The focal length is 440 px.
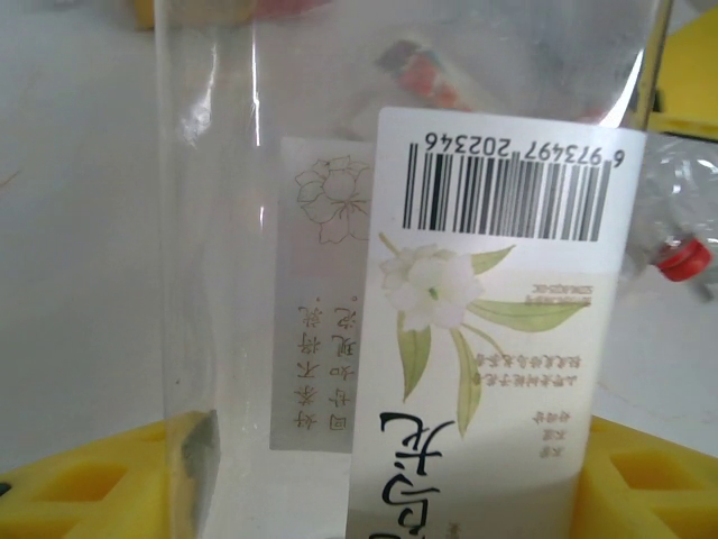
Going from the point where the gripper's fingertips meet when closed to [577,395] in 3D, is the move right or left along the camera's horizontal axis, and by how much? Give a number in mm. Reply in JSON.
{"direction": "right", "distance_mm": 30}

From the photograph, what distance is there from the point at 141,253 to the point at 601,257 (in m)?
0.23

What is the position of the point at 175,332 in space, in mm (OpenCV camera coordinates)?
(-100, 35, 239)

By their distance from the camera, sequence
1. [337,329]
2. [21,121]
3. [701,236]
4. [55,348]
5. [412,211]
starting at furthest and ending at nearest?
[701,236], [21,121], [55,348], [337,329], [412,211]

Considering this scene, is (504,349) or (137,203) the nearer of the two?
(504,349)

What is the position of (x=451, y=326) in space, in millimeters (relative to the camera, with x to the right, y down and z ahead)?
(13, 8, 61)

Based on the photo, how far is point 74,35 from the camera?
0.27m

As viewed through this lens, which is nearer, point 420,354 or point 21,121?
point 420,354

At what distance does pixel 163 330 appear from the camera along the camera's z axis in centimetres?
22.7

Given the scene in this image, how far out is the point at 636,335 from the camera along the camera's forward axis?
0.996ft

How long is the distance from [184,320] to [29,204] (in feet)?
0.33

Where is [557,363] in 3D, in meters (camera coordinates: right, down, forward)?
(0.028, 0.013, 0.062)

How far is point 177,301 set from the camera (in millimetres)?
241

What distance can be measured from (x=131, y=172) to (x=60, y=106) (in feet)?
0.19

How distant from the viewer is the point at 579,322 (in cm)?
6.1

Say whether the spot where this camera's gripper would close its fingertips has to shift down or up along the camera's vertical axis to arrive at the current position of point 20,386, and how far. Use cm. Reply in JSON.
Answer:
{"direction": "down", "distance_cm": 2.0}

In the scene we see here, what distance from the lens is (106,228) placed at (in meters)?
0.24

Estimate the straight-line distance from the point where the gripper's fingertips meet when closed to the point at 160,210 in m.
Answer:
0.20

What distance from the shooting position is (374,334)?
6.3 cm

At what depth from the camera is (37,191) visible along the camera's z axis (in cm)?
23.4

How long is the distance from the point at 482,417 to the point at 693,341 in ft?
1.11

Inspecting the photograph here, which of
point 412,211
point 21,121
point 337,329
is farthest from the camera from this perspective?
point 21,121

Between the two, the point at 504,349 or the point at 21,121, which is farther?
the point at 21,121

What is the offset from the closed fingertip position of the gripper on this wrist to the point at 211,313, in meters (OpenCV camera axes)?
(-0.082, -0.010, 0.146)

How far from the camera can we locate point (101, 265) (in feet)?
0.76
